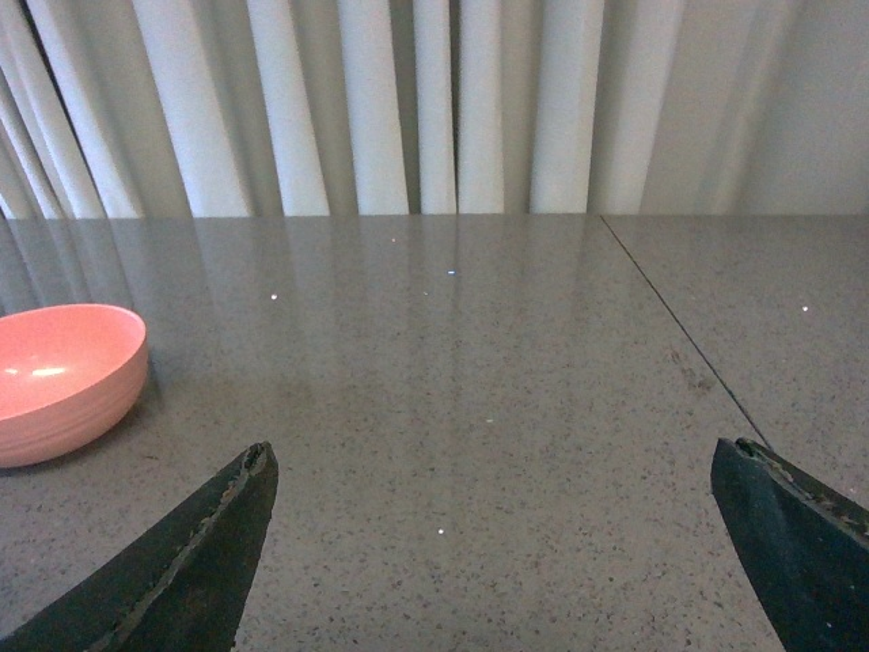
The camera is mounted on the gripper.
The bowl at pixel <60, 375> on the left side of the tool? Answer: Yes.
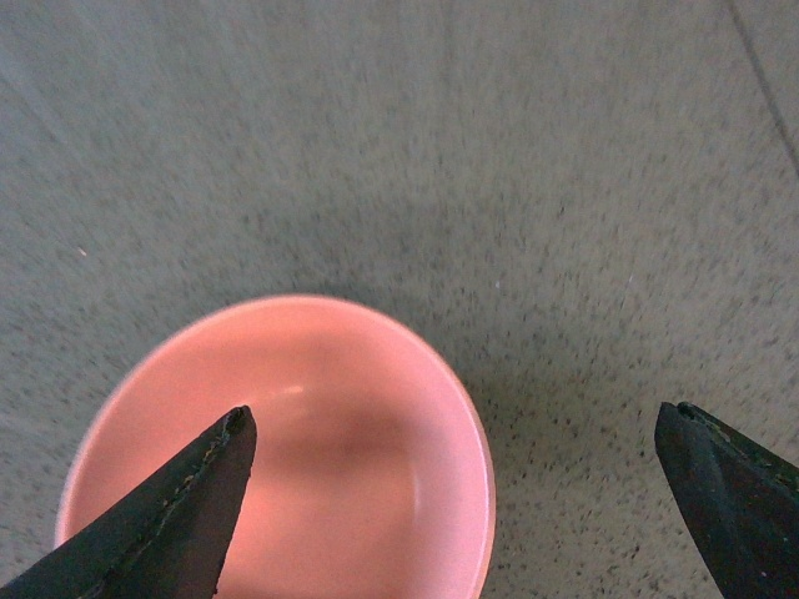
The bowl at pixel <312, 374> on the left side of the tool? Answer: Yes.
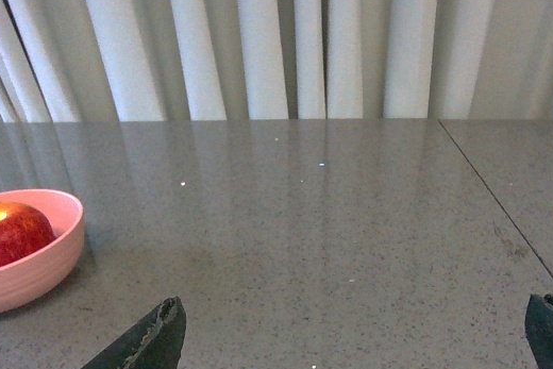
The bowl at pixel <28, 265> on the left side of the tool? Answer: Yes.
